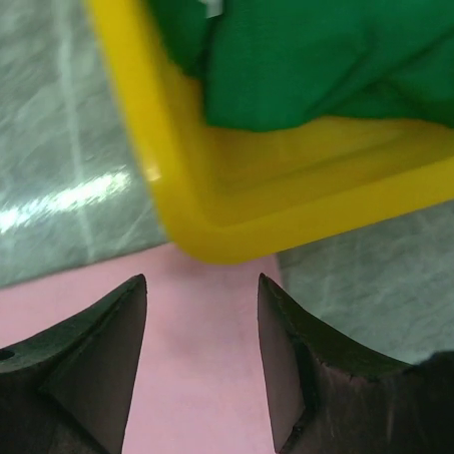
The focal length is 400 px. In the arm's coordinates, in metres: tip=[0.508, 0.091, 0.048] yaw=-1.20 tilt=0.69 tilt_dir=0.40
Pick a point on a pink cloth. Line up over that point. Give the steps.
Pink cloth: at (198, 421)
Where the gripper would land: (205, 264)
Error right in the image ≈ -0.004 m
Error up in the image ≈ -0.082 m
Image right, in the arm's axes = (cos(yaw), sin(yaw)) = (cos(-1.20), sin(-1.20)) = (0.362, -0.932)
Image up, in the arm's axes = (-sin(yaw), cos(yaw)) = (0.932, 0.362)
Move = error right · image right + error up · image up = -0.004 · (0.362, -0.932) + (-0.082) · (0.932, 0.362) = (-0.078, -0.026) m
Goal = tip + move = (0.508, 0.091) + (-0.078, -0.026) = (0.430, 0.065) m
Length of the move = √((-0.078)² + (-0.026)²) = 0.082 m
Lined up to begin with (within 0.02 m)? 0.082 ≥ 0.02, so no
